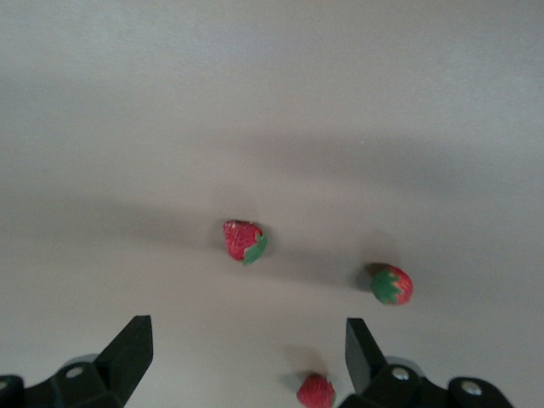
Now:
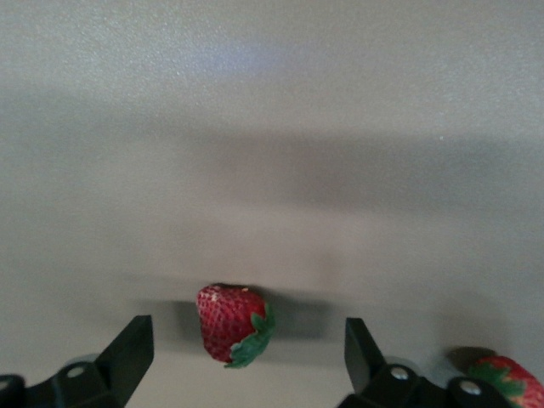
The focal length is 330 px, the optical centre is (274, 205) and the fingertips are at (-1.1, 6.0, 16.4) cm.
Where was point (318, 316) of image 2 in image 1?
[292, 242]
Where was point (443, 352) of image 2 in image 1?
[363, 265]
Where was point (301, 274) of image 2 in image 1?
[283, 217]
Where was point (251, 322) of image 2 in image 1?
[255, 239]
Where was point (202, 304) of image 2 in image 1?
[226, 229]
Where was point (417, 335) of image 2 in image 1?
[348, 255]
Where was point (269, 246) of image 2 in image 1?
[265, 199]
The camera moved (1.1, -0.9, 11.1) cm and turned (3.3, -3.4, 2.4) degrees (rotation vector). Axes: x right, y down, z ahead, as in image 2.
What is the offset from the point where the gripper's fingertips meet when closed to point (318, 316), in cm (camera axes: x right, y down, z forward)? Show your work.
In image 1: (292, 242)
Lens distortion: small
Corrected for the turn = (292, 242) rotated by (-3.3, 3.4, -2.4) degrees = (314, 260)
Disparity in y = 260 - 316 = -56 px
Pixels from centre = 260 - 205 = 55 px
Depth = (focal length * move down - pixels from centre * move ahead) / disparity = (330 * (-0.9) - 55 * 11.1) / (-56) = (-297 - 610.5) / (-56) = -907.5 / (-56) = 16.2 cm
Right of the camera = (x - centre x) * depth / focal length = (318 - 274) * 16.2 / 330 = 2.2 cm
Down from the camera = (y - centre y) * depth / focal length = (316 - 205) * 16.2 / 330 = 5.4 cm
From the fingertips = (right, down, depth) - fingertips = (2.2, 5.4, 16.2) - (-1.1, 6.0, 16.4) = (3.3, -0.6, -0.2) cm
Between the fingers? maybe
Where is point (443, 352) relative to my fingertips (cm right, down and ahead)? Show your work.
In image 1: (363, 265)
Lens distortion: small
Corrected for the turn = (363, 265) rotated by (-3.3, 3.4, -2.4) degrees = (389, 282)
Disparity in y = 282 - 352 = -70 px
Pixels from centre = 282 - 205 = 77 px
Depth = (focal length * move down - pixels from centre * move ahead) / disparity = (330 * (-0.9) - 77 * 11.1) / (-70) = (-297 - 854.7) / (-70) = -1151.7 / (-70) = 16.5 cm
Right of the camera = (x - centre x) * depth / focal length = (443 - 274) * 16.5 / 330 = 8.4 cm
Down from the camera = (y - centre y) * depth / focal length = (352 - 205) * 16.5 / 330 = 7.3 cm
From the fingertips = (right, down, depth) - fingertips = (8.4, 7.3, 16.5) - (-1.1, 6.0, 16.4) = (9.5, 1.3, 0.1) cm
Between the fingers? no
